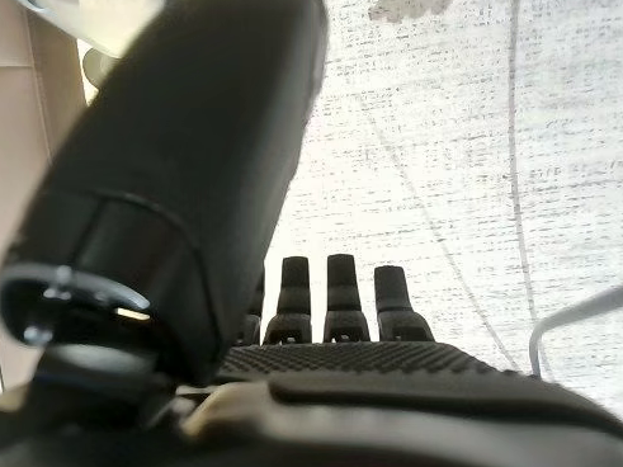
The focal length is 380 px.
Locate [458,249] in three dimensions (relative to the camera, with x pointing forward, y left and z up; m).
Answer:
(0.582, -0.217, -0.024)

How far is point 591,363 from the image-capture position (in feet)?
1.967

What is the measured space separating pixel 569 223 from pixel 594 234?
38 millimetres

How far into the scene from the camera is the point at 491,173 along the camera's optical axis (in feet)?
1.842

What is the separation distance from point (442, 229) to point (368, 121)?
0.190 meters

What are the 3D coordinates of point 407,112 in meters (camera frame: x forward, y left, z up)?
(0.553, -0.133, 0.169)

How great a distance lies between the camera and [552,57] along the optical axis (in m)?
0.532

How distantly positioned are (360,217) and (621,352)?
1.429 feet

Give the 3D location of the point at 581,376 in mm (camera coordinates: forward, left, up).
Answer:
(604, -411, -218)

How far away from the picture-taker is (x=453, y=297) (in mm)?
596

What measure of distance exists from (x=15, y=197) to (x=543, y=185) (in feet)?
2.177

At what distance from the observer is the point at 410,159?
1.851ft

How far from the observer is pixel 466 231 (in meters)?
0.577

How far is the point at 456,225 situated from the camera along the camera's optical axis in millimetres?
577

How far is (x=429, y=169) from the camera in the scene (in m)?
0.566

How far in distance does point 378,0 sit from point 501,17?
6.30 inches

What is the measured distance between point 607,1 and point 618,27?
0.035m

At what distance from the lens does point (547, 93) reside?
1.771ft
